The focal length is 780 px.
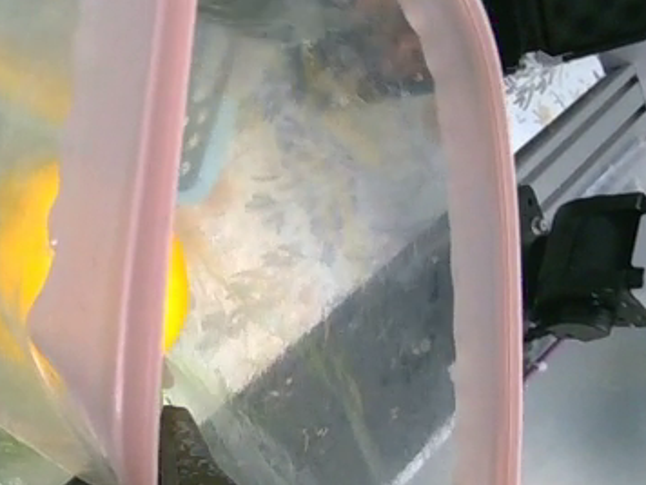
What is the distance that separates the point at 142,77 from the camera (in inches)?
3.08

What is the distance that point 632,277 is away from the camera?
1.679 feet

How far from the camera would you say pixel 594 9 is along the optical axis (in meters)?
0.654

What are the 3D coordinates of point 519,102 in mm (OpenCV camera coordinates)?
(159, -115, 713)

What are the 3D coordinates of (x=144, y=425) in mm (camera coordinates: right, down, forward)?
(-17, 17, 71)

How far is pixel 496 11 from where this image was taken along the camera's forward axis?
0.644 m

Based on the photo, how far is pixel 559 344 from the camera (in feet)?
2.347

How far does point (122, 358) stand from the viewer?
7.0 cm

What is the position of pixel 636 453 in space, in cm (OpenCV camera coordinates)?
(29.4, 20.4, 80.0)

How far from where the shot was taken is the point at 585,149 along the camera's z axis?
0.773 m

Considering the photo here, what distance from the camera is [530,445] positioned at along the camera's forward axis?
692 millimetres

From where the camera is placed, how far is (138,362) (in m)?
0.071
